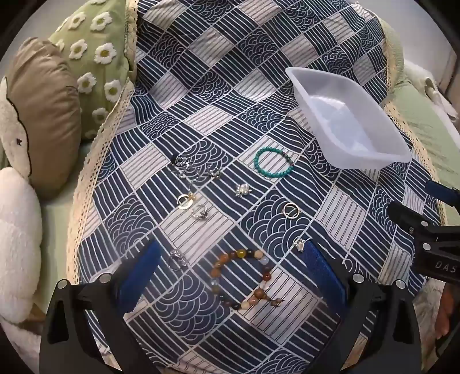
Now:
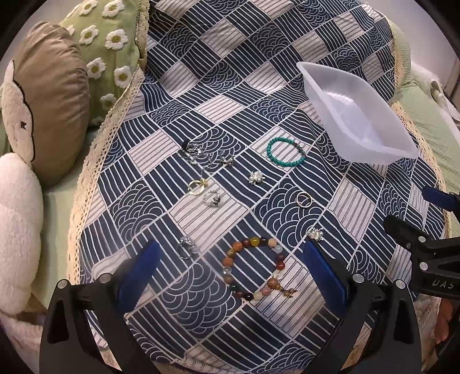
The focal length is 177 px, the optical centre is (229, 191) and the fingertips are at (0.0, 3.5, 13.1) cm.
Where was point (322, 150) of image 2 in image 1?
[310, 158]
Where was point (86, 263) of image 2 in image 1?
[84, 275]
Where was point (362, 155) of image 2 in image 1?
[351, 161]
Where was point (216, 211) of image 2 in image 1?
[204, 224]
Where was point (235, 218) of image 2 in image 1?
[222, 231]
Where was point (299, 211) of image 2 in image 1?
[286, 222]
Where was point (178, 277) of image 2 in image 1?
[169, 288]
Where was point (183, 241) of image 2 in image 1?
[173, 254]
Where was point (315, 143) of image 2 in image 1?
[304, 152]
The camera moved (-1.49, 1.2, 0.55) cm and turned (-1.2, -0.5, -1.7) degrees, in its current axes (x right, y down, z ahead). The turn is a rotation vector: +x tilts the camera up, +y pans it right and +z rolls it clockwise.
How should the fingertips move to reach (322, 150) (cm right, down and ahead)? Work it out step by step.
Same point in image 1: (310, 158)
Lens distortion: too large to triangulate
Depth: about 25.7 cm
Right of the camera: about 15.2 cm
Down from the camera: about -6.7 cm
From the fingertips = (right, down, depth) - fingertips = (15.2, -6.7, 25.7) - (0.0, 3.5, 13.1) = (15.2, -10.2, 12.6) cm
Would the fingertips close on that exact spot? no
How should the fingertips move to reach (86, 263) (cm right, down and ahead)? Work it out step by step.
Same point in image 1: (84, 275)
Lens distortion: too large to triangulate
Depth: about 16.8 cm
Right of the camera: about -19.5 cm
Down from the camera: about 9.9 cm
From the fingertips = (right, down, depth) - fingertips = (-19.5, 9.9, 16.8) - (0.0, 3.5, 13.1) = (-19.5, 6.4, 3.7) cm
Would the fingertips close on that exact spot? no
